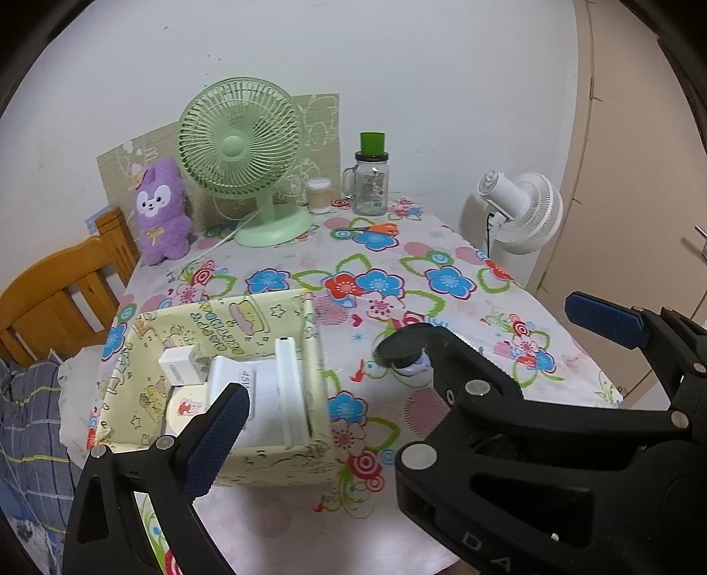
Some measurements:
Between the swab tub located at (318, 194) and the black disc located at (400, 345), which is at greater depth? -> swab tub
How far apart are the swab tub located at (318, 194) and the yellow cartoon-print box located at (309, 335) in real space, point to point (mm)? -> 458
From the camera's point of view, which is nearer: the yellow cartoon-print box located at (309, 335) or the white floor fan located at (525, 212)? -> yellow cartoon-print box
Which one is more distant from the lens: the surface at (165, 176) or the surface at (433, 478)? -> surface at (165, 176)
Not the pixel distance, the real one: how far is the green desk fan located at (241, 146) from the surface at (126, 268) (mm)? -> 449
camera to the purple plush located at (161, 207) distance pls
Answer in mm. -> 419
